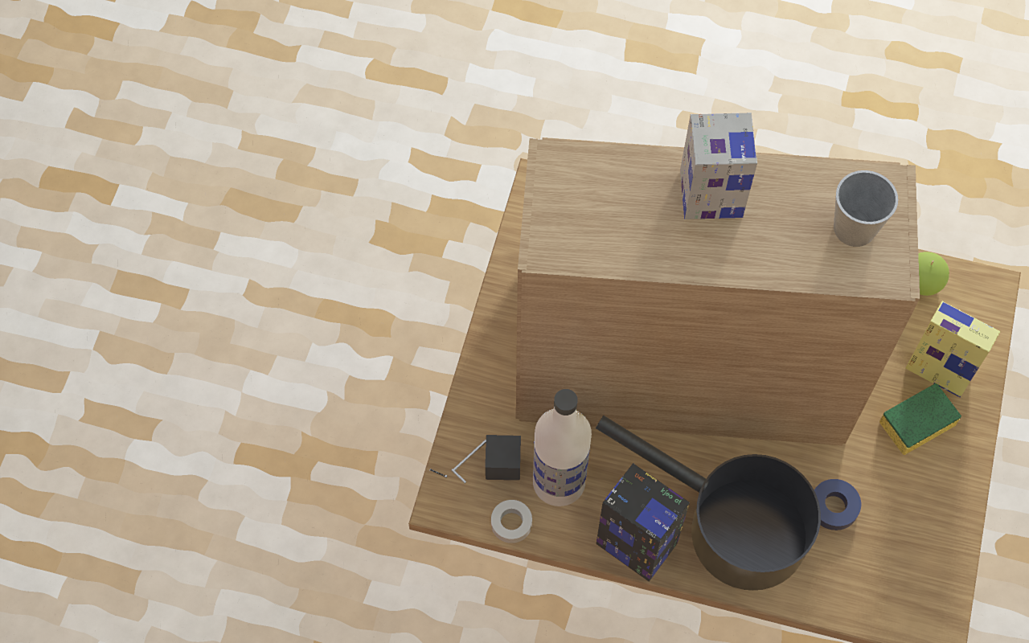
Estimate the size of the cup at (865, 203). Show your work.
Physical size ≈ 8.9 cm
Endpoints: (863, 245), (868, 170)
Size in pixels = sqrt((868 - 863)^2 + (245 - 170)^2) = 75 px
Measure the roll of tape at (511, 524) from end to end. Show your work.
Physical size ≈ 6.1 cm
Endpoints: (511, 500), (511, 542)
Size in pixels = 542 - 500 = 42 px
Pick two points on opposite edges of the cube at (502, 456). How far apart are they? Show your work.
Physical size ≈ 6.3 cm
Endpoints: (502, 479), (503, 434)
Size in pixels = sqrt((503 - 502)^2 + (479 - 434)^2) = 45 px
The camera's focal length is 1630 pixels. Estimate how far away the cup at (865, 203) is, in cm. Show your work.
Distance from the camera = focal length * physical size / size in pixels = 1630 * 8.9 / 75 = 193.4 cm
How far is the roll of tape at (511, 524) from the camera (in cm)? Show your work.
Distance from the camera = focal length * physical size / size in pixels = 1630 * 6.1 / 42 = 236.7 cm
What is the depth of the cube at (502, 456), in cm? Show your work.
Distance from the camera = focal length * physical size / size in pixels = 1630 * 6.3 / 45 = 228.2 cm
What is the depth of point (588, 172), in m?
2.03
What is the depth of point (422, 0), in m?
3.52
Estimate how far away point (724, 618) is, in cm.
293.0
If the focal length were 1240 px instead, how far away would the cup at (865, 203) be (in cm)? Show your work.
Distance from the camera = focal length * physical size / size in pixels = 1240 * 8.9 / 75 = 147.1 cm
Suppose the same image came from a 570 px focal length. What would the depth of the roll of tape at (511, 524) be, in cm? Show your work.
Distance from the camera = focal length * physical size / size in pixels = 570 * 6.1 / 42 = 82.8 cm
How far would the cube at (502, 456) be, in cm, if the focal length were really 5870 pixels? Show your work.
Distance from the camera = focal length * physical size / size in pixels = 5870 * 6.3 / 45 = 821.8 cm
